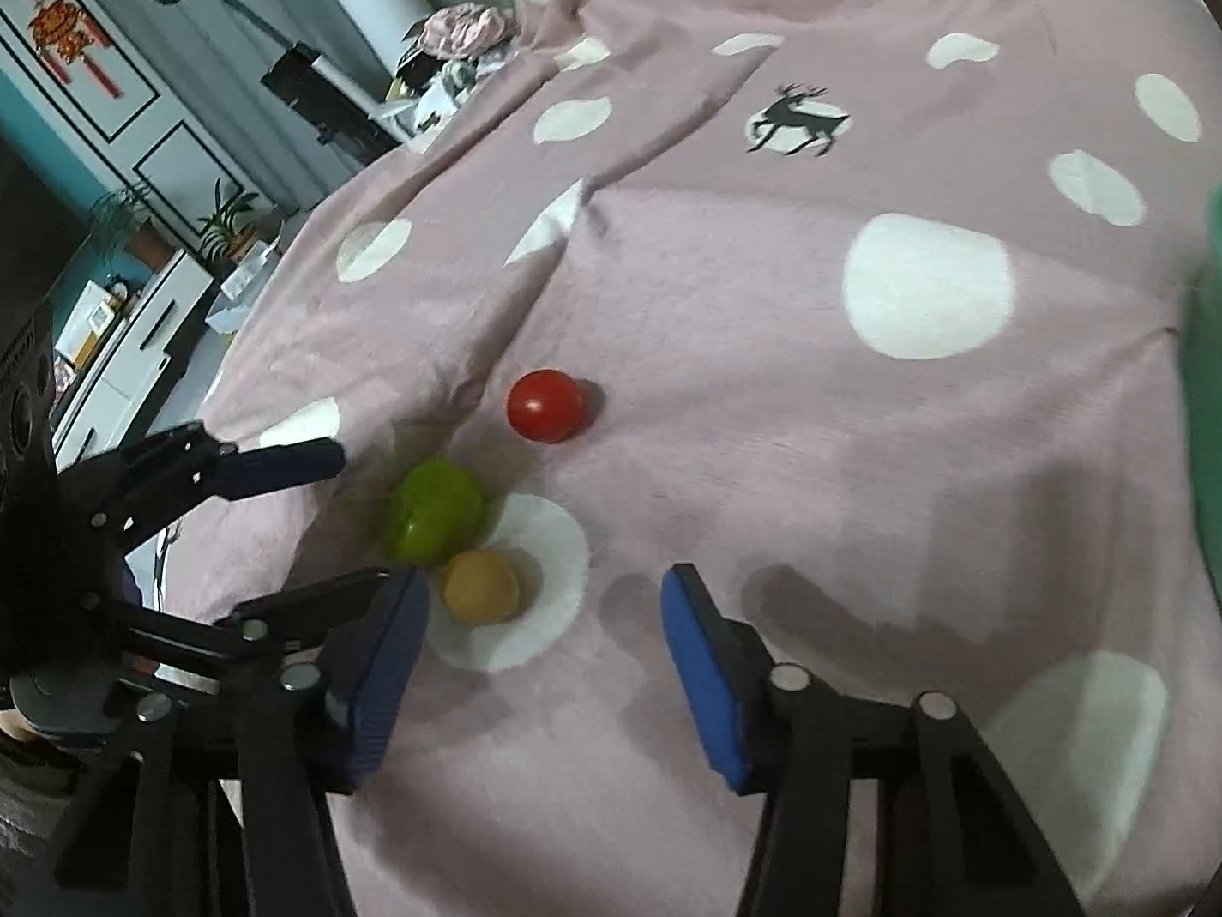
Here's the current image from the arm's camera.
[request] In this image, is the red tomato narrower than 0.02 m? Format: JSON
[reply] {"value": false}
[request] Which of the white cylinder and the red tomato is at the greater distance from the camera? Format: JSON
[reply] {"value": "white cylinder"}
[request] Of the TV cabinet and the small tan fruit @ (481, 588), which one is farther from the camera? Format: JSON
[reply] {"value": "TV cabinet"}
[request] From this vantage point, how far off is the green fruit @ (434, 510) (meters)? Format: JSON
[reply] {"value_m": 0.183}
[request] I want to know how far the red tomato @ (545, 406) is from the white cylinder @ (385, 11). (in meters) Format: JSON
[reply] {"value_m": 1.115}
